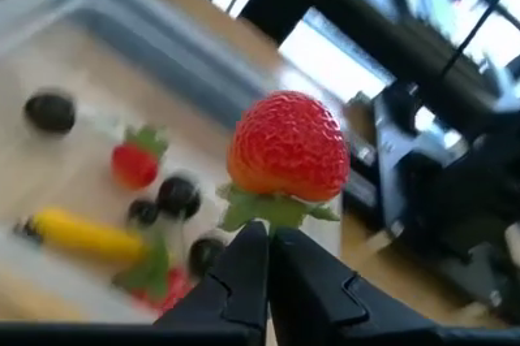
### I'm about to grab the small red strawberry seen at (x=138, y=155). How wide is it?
1.0 inches.

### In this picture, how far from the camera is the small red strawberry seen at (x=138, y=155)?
9.0 inches.

